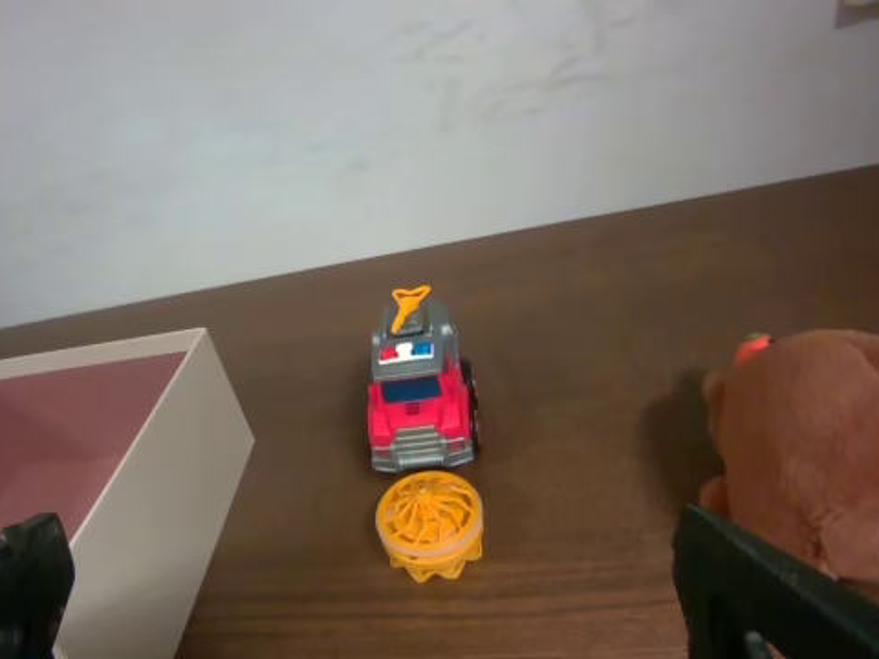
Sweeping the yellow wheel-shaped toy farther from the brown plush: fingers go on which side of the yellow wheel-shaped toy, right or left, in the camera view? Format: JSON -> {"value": "right"}
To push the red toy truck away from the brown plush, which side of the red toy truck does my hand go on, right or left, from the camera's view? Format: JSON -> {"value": "right"}
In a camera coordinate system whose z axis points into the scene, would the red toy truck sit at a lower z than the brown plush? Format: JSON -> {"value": "no"}
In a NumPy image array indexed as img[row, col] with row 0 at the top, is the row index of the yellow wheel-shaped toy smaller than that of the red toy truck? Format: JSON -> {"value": "no"}
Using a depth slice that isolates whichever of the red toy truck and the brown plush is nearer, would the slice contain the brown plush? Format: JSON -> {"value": "yes"}
